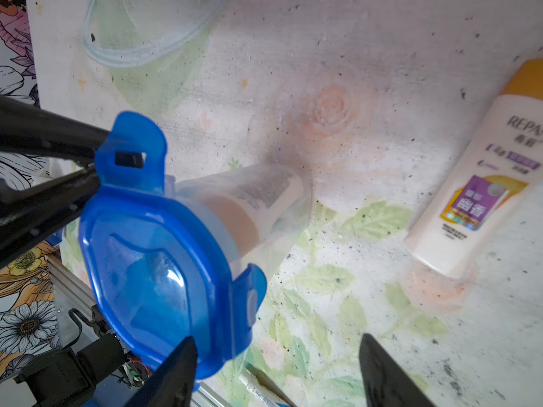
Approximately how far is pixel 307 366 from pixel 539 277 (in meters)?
0.209

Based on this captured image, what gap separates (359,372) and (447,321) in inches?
3.79

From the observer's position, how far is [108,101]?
335 millimetres

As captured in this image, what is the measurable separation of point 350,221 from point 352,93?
0.096 m

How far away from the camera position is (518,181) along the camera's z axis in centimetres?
12.4

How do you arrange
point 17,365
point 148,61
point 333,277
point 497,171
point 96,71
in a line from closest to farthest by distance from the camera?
point 497,171, point 333,277, point 148,61, point 96,71, point 17,365

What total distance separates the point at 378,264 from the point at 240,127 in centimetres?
17.5

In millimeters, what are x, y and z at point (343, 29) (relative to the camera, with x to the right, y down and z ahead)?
(54, -121, 178)

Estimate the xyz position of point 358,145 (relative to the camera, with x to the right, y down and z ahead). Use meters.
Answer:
(0.070, -0.043, 0.186)

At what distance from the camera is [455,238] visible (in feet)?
0.465

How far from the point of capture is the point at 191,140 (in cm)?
27.1

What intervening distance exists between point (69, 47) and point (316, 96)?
39.5 cm

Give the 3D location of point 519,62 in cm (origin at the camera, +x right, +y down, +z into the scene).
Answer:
(14.5, -7.7, 13.6)

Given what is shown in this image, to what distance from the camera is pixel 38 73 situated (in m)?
0.419

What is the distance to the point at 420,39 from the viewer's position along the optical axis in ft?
0.513

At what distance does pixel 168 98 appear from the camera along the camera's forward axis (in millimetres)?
278

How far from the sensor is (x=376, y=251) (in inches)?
7.57

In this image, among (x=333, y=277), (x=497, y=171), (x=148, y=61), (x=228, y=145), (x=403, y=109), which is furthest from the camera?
(x=148, y=61)

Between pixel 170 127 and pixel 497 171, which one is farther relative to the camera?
pixel 170 127

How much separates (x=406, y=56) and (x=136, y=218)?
7.46 inches

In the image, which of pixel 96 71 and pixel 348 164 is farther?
pixel 96 71

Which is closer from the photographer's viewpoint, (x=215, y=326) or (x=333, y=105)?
(x=215, y=326)

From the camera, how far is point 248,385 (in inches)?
10.98
